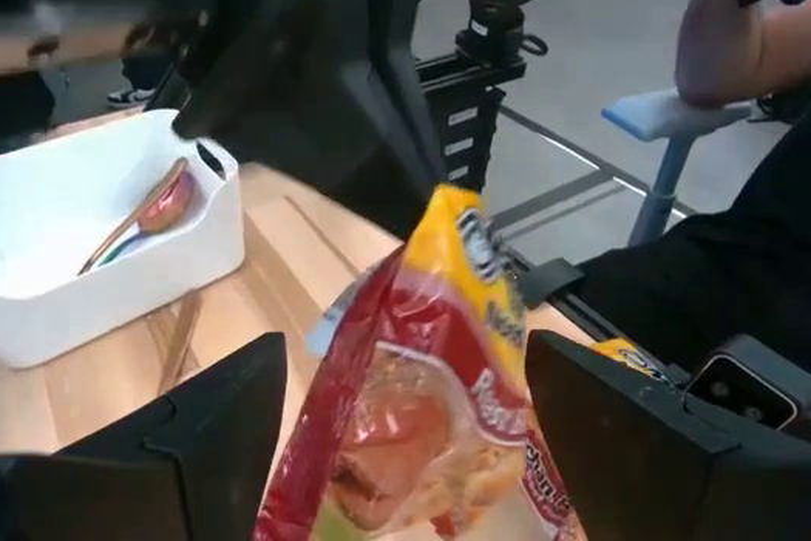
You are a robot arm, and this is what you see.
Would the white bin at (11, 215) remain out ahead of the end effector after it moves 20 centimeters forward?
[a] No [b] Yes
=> b
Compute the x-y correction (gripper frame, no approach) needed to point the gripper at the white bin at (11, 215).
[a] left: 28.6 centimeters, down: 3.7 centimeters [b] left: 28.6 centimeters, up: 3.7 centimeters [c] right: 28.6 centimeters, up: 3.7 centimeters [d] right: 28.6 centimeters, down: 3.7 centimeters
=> a
